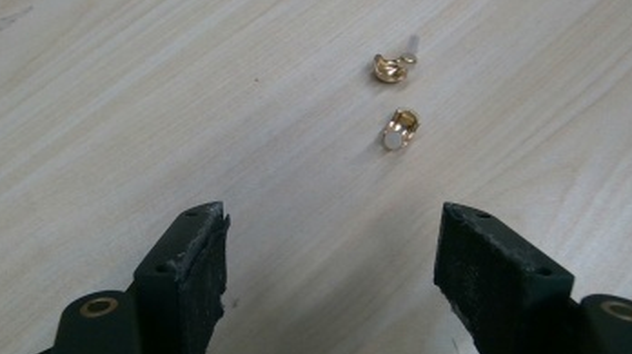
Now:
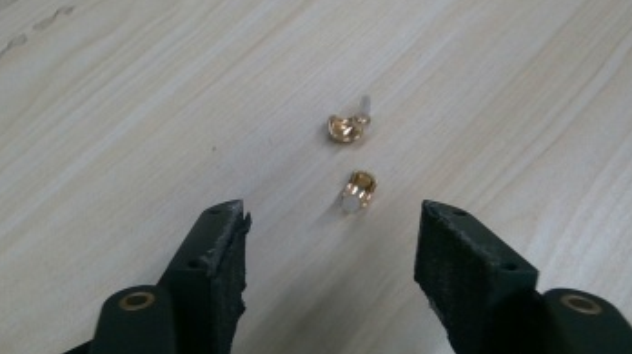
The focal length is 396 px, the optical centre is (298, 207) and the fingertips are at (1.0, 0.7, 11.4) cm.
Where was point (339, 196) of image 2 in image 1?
[380, 134]
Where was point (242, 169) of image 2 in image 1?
[284, 102]
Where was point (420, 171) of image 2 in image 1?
[462, 116]
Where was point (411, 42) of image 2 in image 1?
out of view
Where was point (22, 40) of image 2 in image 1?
out of view
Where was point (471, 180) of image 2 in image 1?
[512, 129]
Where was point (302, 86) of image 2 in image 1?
[348, 26]
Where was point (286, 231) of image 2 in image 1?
[325, 164]
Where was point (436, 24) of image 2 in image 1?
out of view
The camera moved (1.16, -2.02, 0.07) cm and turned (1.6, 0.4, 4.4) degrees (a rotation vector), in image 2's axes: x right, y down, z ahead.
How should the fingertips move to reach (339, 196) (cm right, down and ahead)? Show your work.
Match in image 1: (380, 134)
Lens distortion: small
With the camera's turn undone = (380, 134) rotated by (-1.6, -0.4, -4.4) degrees = (371, 140)
Parallax in y = 140 − 196 = -56 px
Pixels from centre = 140 − 207 = -67 px
Depth = (focal length × move down − pixels from centre × move ahead) ÷ parallax = (396 × (-2.02) − (-67) × 0.07) ÷ (-56) = (-799.92 − (-4.69)) ÷ (-56) = -795.23 ÷ (-56) = 14.2 cm
Right of the camera = (x − centre x) × depth ÷ focal length = (339 − 298) × 14.2 ÷ 396 = 1.5 cm
Down from the camera = (y − centre y) × depth ÷ focal length = (196 − 207) × 14.2 ÷ 396 = -0.4 cm
Offset = (right, down, depth) − fingertips = (1.5, -0.4, 14.2) − (1.0, 0.7, 11.4) = (0.5, -1.1, 2.8) cm
If I closed now, would that point be between the fingertips? no
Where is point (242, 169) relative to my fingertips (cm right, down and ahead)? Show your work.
Match in image 1: (284, 102)
Lens distortion: small
With the camera's turn undone = (284, 102) rotated by (-1.6, -0.4, -4.4) degrees = (274, 115)
Parallax in y = 115 − 169 = -54 px
Pixels from centre = 115 − 207 = -92 px
Depth = (focal length × move down − pixels from centre × move ahead) ÷ parallax = (396 × (-2.02) − (-92) × 0.07) ÷ (-54) = (-799.92 − (-6.44)) ÷ (-54) = -793.48 ÷ (-54) = 14.7 cm
Right of the camera = (x − centre x) × depth ÷ focal length = (242 − 298) × 14.7 ÷ 396 = -2.1 cm
Down from the camera = (y − centre y) × depth ÷ focal length = (169 − 207) × 14.7 ÷ 396 = -1.4 cm
Offset = (right, down, depth) − fingertips = (-2.1, -1.4, 14.7) − (1.0, 0.7, 11.4) = (-3.1, -2.1, 3.3) cm
If I closed now, would that point be between the fingertips? no
